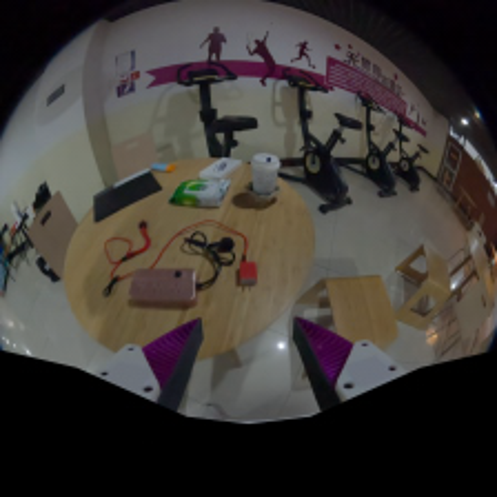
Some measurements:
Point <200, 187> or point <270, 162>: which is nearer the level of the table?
Point <200, 187> is lower.
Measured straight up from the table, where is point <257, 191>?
It's 0.045 m up.
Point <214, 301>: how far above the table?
Its height is 0.000 m.
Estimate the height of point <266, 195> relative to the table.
It's 0.037 m up.
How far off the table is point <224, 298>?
It's 0.000 m up.
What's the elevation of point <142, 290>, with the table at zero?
It's 0.030 m up.
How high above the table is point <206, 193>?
Its height is 0.044 m.
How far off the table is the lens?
It's 0.387 m up.
